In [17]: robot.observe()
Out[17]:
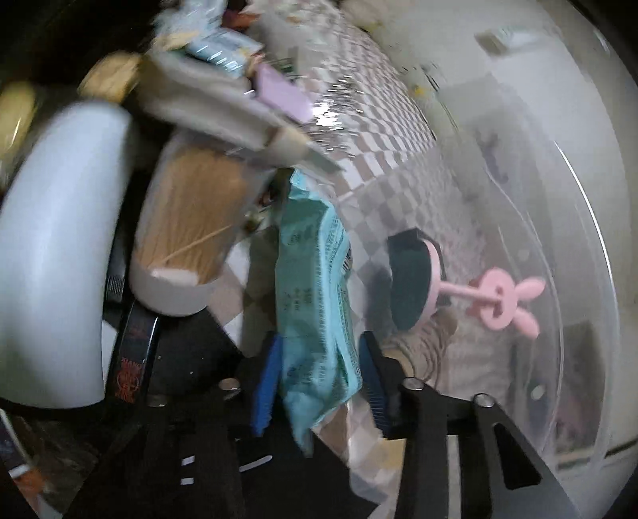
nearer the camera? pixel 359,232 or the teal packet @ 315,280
the teal packet @ 315,280
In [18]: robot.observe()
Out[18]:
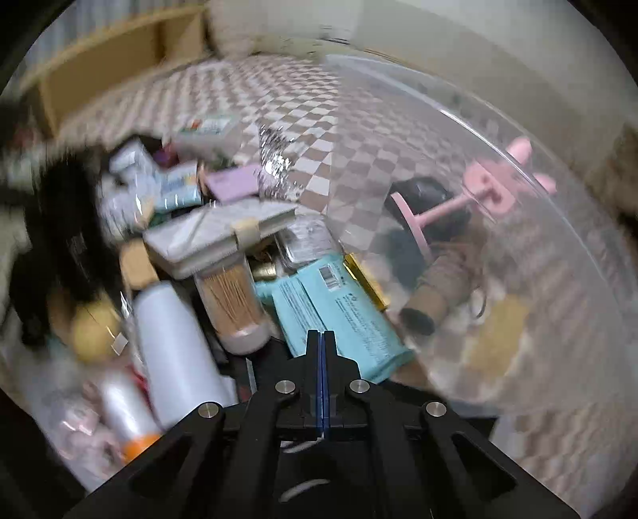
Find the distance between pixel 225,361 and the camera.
20.8 cm
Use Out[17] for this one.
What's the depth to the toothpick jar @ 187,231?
9.6 cm
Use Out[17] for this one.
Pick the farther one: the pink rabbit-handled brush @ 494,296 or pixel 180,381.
the pink rabbit-handled brush @ 494,296
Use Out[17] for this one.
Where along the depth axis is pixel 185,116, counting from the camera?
6.8 cm
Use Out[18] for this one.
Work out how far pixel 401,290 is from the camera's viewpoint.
27.8 cm
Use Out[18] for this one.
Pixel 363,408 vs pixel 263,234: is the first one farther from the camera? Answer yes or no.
no
